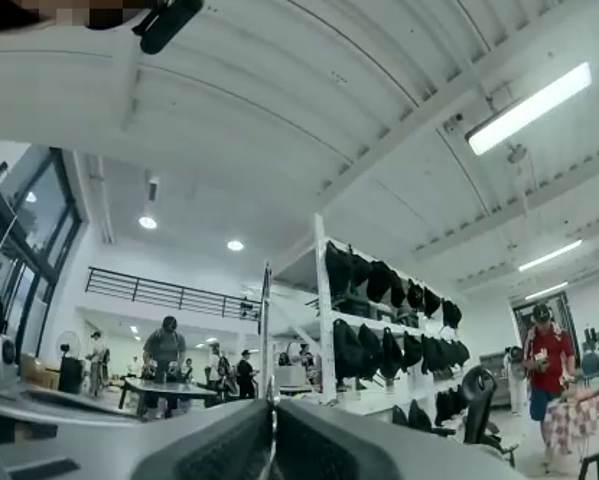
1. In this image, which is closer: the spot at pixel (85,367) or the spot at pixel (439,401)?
spot at pixel (439,401)
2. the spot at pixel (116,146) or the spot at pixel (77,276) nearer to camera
spot at pixel (116,146)
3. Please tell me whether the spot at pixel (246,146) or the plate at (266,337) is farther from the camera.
spot at pixel (246,146)
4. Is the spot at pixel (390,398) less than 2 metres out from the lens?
yes
